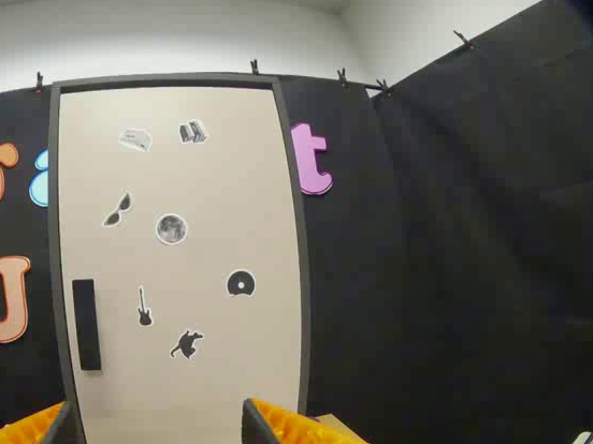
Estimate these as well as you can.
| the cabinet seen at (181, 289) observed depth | 0.44m. |
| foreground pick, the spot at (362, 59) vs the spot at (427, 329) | The spot at (427, 329). |
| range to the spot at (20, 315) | 0.75m. |
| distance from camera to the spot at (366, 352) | 1.28m. |
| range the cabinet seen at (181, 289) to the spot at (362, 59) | 1.48m. |
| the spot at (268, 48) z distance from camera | 1.34m. |
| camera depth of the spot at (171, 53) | 1.17m. |
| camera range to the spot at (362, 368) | 1.27m. |
